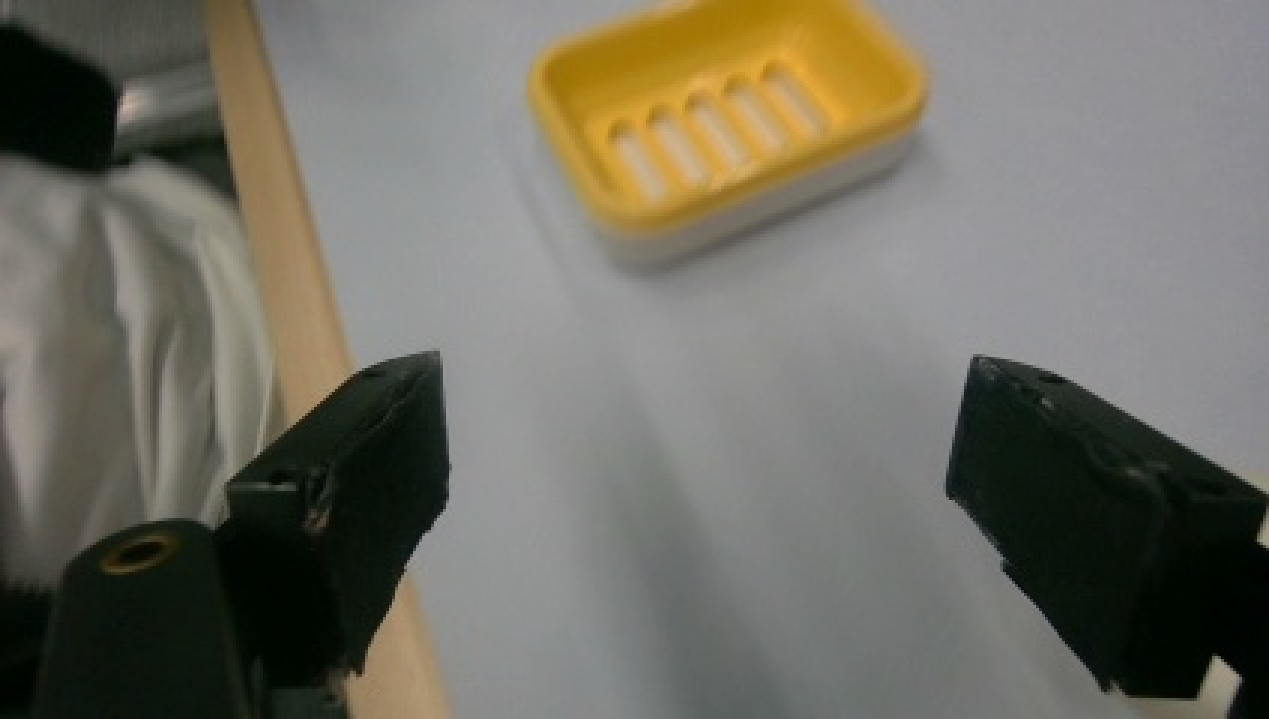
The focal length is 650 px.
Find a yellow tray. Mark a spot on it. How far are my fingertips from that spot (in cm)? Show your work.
Where the fingertips would meet: pixel (684, 396), depth ≈ 11.2 cm
Yellow tray: pixel (725, 106), depth ≈ 25.9 cm
Forward = object depth − fingertip depth = 25.9 − 11.2 = 14.7 cm
Right of the fingertips ≈ 2.8 cm
Down from the fingertips ≈ -10.7 cm
Straight-line distance = √(forward² + right² + down²) = √(14.7² + 2.8² + (-10.7)²) = 18.4 cm
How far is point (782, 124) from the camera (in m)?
0.26
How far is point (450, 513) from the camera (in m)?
0.21
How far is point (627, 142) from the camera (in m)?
0.25
